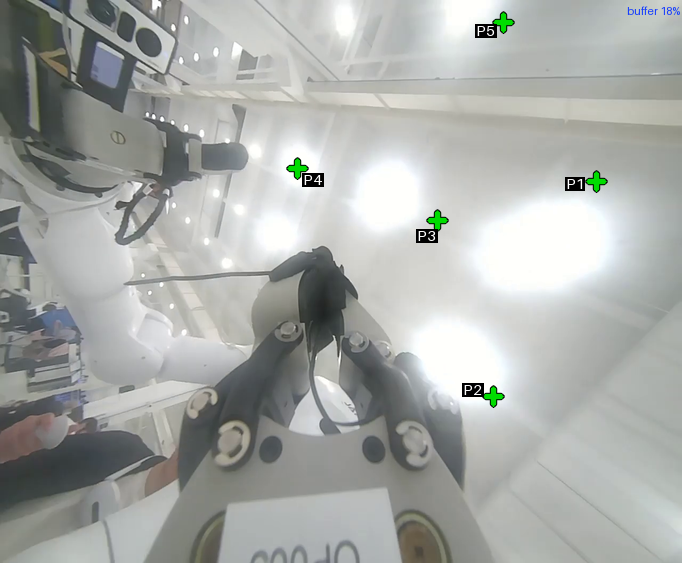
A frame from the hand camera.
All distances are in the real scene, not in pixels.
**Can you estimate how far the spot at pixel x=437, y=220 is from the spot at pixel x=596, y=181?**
1.93m.

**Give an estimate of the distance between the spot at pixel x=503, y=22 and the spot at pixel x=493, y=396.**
5.43m.

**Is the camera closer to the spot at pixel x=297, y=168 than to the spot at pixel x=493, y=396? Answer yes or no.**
No.

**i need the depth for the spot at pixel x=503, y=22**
3.15m.

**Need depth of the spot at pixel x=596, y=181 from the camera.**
3.14m.

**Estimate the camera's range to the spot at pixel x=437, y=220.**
4.11m.

